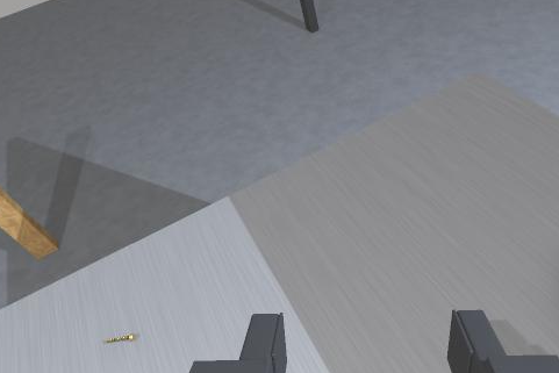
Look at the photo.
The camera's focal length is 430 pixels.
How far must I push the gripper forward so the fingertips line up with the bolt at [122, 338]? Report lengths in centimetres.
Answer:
About 14.7 centimetres.
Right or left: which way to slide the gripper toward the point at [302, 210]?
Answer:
The answer is left.
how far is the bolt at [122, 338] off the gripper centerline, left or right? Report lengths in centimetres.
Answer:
18.3 centimetres left or so.
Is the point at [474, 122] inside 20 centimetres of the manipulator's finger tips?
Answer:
No
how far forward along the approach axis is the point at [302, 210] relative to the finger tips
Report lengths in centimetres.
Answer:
Around 24.8 centimetres to go.
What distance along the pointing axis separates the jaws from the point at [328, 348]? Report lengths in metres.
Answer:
The point at [328, 348] is 0.118 metres ahead.
